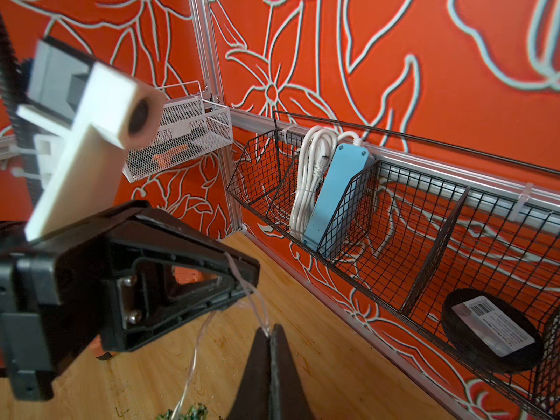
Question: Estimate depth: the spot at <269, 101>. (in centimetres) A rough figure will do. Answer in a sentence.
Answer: From where the picture was taken, the spot at <269, 101> is about 52 centimetres away.

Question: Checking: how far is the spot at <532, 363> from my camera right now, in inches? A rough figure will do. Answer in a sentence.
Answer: Relative to the camera, the spot at <532, 363> sits at a depth of 9 inches.

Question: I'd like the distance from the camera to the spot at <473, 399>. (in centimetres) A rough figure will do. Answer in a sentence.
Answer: In camera coordinates, the spot at <473, 399> has a depth of 44 centimetres.

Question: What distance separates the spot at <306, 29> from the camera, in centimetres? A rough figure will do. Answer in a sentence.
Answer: The spot at <306, 29> is at a depth of 39 centimetres.

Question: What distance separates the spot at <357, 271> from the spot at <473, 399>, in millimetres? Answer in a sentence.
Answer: As the crow flies, the spot at <357, 271> to the spot at <473, 399> is 271 millimetres.

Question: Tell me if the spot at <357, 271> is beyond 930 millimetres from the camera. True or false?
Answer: False

